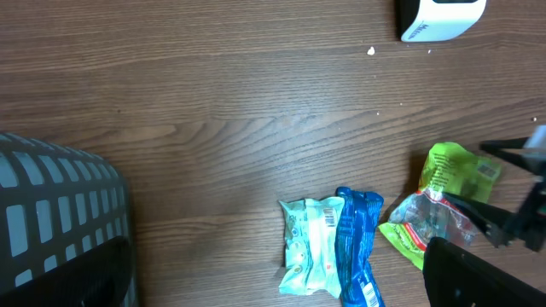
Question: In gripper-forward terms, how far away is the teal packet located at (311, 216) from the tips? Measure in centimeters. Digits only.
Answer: 20.6

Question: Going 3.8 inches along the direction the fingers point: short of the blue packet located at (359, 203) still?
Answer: yes

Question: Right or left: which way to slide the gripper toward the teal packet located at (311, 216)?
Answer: right

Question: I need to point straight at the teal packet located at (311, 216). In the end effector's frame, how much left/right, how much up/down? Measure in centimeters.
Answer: right by 4.7, then down by 14.9

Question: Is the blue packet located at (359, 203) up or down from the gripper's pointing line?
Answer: down

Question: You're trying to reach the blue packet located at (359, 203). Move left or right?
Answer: right

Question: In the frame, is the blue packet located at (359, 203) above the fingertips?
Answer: yes

